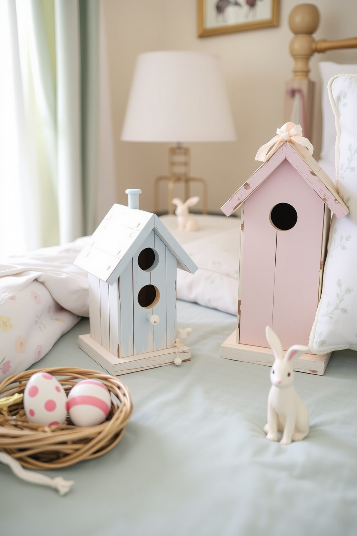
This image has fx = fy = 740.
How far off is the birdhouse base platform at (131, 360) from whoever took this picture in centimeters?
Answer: 100.0 centimeters from the camera.
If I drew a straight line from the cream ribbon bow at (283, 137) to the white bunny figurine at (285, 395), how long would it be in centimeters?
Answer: 35.0 centimeters or so.
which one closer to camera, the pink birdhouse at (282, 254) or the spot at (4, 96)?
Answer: The pink birdhouse at (282, 254) is nearer the lens.
